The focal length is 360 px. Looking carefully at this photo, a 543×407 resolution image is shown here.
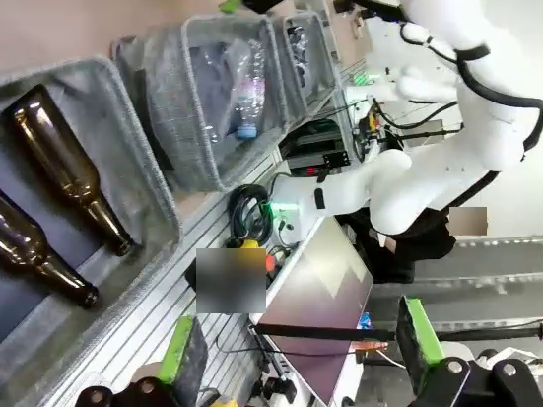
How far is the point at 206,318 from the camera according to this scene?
0.743m

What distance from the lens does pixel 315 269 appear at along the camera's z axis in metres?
1.103

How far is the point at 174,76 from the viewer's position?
36.3 cm

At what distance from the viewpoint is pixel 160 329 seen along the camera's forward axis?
616 millimetres

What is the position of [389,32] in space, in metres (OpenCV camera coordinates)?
(1.051, -1.569, 2.868)

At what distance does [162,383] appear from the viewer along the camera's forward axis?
9.3cm

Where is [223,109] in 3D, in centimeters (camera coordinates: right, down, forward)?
(-7.8, -15.0, 55.7)

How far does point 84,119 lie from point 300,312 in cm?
78.5

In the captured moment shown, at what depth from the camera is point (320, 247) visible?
3.849 ft

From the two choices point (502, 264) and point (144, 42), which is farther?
point (502, 264)

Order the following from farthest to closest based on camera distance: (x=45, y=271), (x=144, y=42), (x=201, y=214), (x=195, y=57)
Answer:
(x=201, y=214) → (x=195, y=57) → (x=144, y=42) → (x=45, y=271)

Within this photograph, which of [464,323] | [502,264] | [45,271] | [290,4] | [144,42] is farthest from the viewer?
[502,264]

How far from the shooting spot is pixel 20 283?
0.270 metres

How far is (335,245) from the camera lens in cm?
125.2

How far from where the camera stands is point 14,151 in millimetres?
276

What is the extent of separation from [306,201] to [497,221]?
3.686 meters

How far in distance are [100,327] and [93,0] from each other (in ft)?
1.242

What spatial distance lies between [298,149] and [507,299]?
110.88 inches

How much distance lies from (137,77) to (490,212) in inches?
164.34

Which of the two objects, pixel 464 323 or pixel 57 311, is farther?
pixel 464 323

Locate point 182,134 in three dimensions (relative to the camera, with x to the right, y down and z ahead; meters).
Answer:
(-0.102, -0.079, 0.396)

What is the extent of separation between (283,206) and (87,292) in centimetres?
69.2

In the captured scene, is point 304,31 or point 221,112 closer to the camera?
point 221,112
